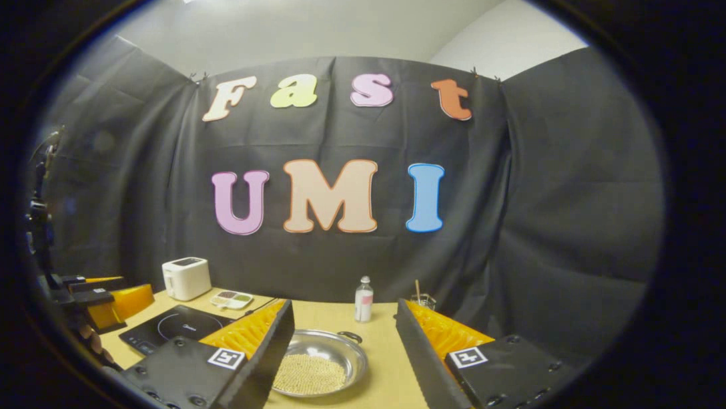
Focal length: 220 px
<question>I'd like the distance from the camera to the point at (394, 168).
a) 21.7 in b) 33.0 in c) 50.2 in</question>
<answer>b</answer>
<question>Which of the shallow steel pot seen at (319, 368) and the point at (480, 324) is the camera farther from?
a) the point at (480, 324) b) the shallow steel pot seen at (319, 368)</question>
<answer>a</answer>
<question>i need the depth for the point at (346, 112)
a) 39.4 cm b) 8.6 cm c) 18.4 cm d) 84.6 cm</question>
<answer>d</answer>
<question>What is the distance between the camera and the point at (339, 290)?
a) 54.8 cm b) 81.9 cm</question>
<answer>b</answer>
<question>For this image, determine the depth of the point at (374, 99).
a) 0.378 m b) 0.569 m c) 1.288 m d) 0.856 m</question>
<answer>d</answer>
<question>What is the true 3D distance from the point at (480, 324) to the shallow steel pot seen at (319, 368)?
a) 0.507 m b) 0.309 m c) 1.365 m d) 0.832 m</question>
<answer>d</answer>
